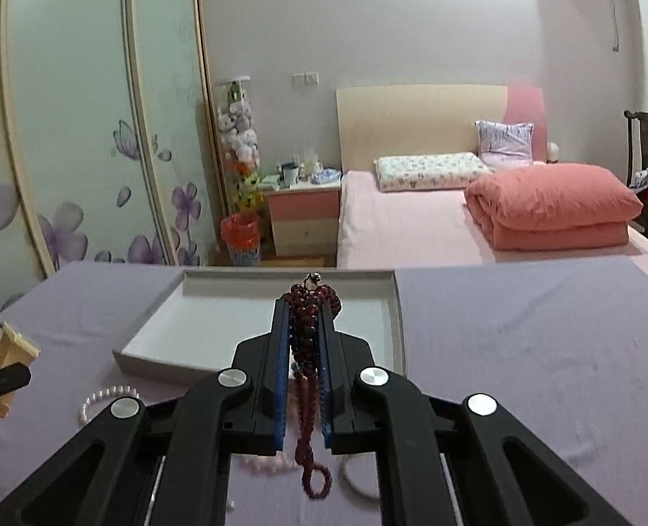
From the camera, how far is the spot at pixel column 118, row 130? A rough figure will do.
Answer: 4ft
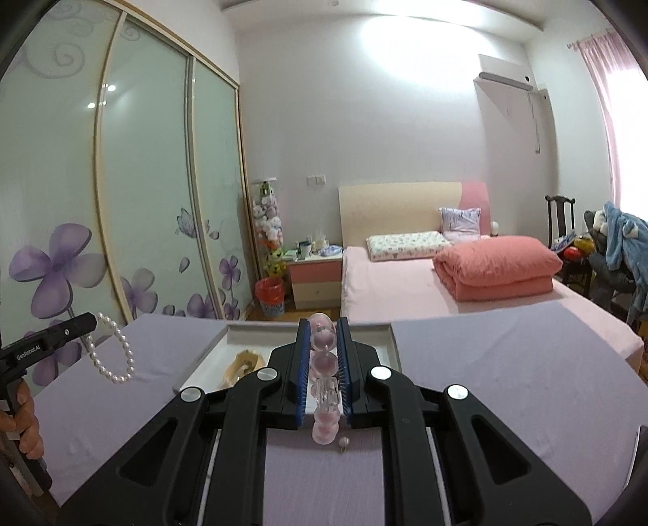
From the camera, how far is the spot at pixel column 508, row 155? A rough figure will do.
Answer: 6ft
